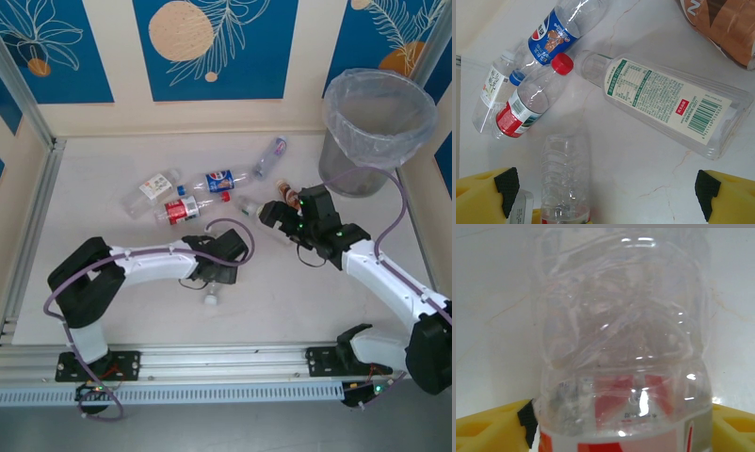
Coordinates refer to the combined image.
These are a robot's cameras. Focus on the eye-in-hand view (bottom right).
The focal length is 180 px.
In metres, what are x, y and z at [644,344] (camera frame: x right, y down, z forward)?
(0.022, 0.002, 0.102)

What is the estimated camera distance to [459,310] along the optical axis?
10.5cm

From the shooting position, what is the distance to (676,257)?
0.335 feet

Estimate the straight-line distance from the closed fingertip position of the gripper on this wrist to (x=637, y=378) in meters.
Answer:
0.022

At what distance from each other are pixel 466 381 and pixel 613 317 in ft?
0.311

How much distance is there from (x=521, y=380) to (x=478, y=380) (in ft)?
0.087

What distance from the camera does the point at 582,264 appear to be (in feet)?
0.337

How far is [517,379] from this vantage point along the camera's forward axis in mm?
108

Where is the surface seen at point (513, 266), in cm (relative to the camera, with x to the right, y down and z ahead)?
(-5.2, -4.1, 10.3)

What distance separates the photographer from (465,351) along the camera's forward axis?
107mm

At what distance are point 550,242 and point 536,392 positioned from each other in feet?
0.284

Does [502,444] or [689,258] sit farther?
[689,258]

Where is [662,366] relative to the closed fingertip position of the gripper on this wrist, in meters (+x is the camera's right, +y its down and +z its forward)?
(0.030, -0.020, 0.009)

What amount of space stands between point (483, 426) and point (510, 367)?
1.58 inches

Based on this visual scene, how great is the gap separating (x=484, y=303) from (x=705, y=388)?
137 millimetres

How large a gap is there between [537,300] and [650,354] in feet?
0.232

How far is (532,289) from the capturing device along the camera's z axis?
0.104 m

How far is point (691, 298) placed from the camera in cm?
10.4

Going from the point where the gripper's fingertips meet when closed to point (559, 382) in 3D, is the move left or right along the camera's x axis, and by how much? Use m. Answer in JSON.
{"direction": "left", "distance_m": 0.027}

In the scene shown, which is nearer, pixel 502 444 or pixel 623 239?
pixel 502 444

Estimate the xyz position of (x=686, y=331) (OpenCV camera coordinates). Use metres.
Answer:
(0.046, -0.005, 0.104)

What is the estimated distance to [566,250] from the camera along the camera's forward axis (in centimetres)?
10.2

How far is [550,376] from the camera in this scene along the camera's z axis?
4.18 inches
